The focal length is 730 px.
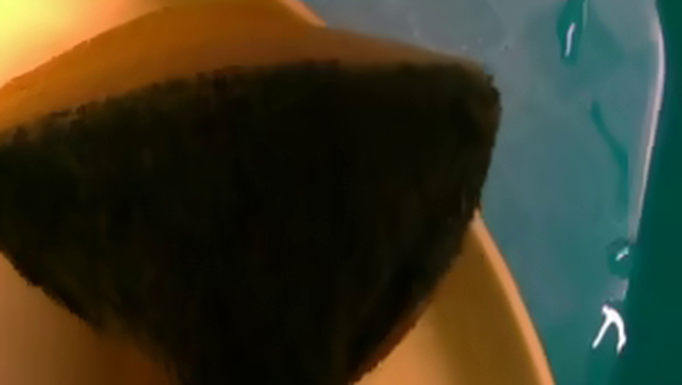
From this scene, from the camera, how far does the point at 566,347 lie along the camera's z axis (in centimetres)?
11.3

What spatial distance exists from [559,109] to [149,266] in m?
0.069

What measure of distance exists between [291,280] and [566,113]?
60 mm

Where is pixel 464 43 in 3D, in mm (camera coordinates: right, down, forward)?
(18, -22, 108)

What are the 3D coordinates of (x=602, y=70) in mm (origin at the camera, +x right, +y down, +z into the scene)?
(38, -18, 111)

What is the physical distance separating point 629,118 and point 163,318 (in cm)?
7.7

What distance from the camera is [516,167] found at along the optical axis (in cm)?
11.0

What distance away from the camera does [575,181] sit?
4.39 inches

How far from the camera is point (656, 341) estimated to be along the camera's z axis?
0.368 feet

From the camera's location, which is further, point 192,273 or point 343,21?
point 343,21

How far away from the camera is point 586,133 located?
11.1 cm

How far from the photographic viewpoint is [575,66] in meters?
0.110

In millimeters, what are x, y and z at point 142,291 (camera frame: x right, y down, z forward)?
(-19, 9, 68)

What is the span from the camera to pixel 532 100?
0.360ft

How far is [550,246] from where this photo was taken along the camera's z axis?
0.366ft

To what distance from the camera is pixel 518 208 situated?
110 mm
